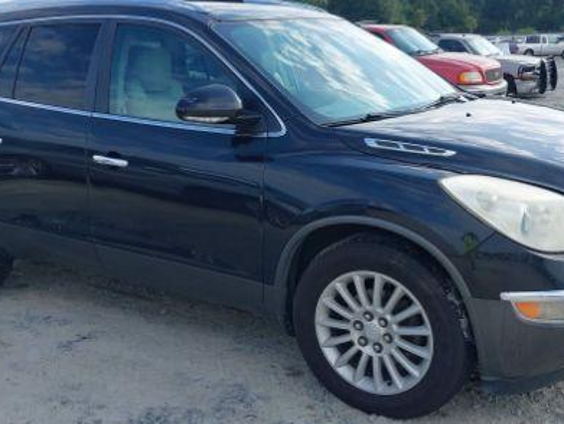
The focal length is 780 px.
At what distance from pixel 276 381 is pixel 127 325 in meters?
1.23

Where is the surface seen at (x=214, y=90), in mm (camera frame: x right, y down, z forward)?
(-319, -573, 3686)

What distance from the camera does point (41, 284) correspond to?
221 inches

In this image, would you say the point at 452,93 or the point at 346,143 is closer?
the point at 346,143

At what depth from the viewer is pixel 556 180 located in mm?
3285

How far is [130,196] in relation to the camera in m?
4.25

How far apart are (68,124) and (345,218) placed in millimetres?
1895

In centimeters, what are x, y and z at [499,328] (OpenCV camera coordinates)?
(89, 48, 318)

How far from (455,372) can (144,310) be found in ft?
7.73

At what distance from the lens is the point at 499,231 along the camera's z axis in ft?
10.4

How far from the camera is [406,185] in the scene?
335 centimetres

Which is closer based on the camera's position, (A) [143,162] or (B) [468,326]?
(B) [468,326]

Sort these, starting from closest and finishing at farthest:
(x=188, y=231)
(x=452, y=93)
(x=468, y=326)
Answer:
(x=468, y=326)
(x=188, y=231)
(x=452, y=93)

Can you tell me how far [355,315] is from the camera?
357 cm

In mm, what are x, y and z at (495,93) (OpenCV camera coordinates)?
(3996, -2225, 14671)

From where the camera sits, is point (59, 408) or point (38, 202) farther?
point (38, 202)

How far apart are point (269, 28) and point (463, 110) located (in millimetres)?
1169

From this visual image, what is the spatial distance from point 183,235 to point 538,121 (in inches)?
76.6

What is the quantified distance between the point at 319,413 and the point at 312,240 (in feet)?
2.67

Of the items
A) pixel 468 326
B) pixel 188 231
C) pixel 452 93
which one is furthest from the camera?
pixel 452 93

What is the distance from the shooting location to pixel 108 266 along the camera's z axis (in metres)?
4.52

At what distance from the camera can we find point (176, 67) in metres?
4.20

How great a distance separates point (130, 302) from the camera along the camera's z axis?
518 cm
